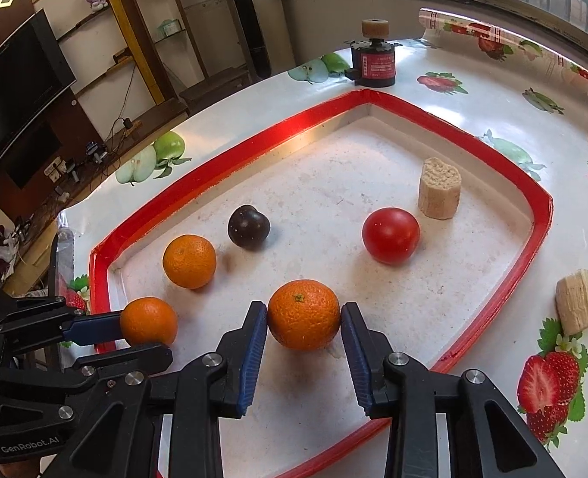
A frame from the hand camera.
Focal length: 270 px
Q: What's the depth of the spot at (314, 328) in this frame, in cm? Roughly is fine.
A: approximately 11 cm
Q: Is the spot at (298, 39) or is the spot at (442, 84) the farther one from the camera?
A: the spot at (298, 39)
Q: Need depth of the spot at (242, 38) from the camera. (in cm) Roughly is fine.
A: approximately 144 cm
